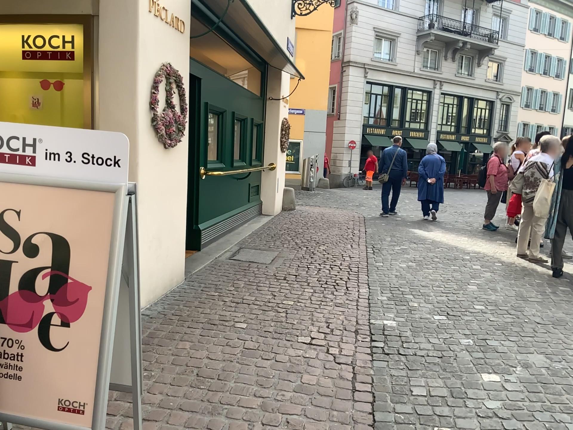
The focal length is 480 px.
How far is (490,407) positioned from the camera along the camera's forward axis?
253 cm

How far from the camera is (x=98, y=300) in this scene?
1673mm

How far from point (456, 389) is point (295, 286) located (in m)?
2.12

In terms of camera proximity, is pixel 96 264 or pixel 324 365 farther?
pixel 324 365

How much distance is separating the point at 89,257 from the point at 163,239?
7.43ft

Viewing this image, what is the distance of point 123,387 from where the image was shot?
1.97 metres

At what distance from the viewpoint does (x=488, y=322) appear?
3783 millimetres

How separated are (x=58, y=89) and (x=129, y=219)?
2545 millimetres

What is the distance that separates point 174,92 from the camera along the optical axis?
12.8ft

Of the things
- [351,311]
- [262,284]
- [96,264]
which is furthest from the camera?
[262,284]

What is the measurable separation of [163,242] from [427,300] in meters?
2.41

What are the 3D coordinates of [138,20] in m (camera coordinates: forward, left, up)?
(3.34, 1.00, 1.36)

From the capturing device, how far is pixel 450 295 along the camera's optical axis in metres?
4.50

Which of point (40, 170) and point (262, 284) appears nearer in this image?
point (40, 170)

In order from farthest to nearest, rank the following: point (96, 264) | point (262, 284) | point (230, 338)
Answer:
point (262, 284)
point (230, 338)
point (96, 264)

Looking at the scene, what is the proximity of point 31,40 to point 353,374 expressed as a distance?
3228 millimetres

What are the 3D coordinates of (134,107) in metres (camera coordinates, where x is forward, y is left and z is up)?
(3.38, 1.05, 0.76)

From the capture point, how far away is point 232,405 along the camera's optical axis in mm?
2459

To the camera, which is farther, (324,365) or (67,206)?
(324,365)

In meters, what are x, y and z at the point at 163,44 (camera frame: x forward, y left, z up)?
(3.69, 0.92, 1.32)

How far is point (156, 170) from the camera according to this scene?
3729mm

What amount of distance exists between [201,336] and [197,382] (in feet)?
2.21

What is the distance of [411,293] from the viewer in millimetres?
4562
